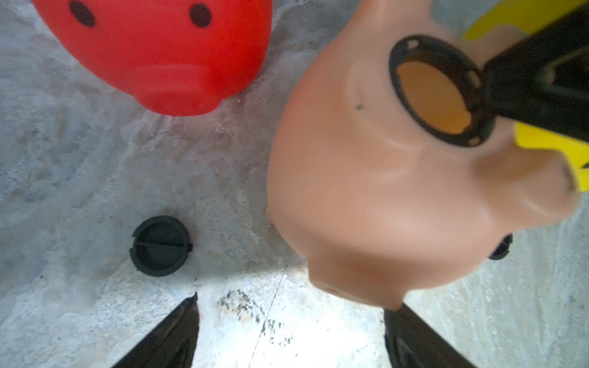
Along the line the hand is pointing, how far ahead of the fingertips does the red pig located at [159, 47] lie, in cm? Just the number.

2.8

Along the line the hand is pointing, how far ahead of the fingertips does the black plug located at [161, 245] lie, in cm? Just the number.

4.0

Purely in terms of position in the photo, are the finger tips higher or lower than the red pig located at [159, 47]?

lower

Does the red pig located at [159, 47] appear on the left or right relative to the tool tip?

left

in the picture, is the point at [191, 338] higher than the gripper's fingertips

no

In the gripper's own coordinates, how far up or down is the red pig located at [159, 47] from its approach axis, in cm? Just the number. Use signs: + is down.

-9.7

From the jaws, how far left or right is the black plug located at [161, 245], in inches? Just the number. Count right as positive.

-3.3

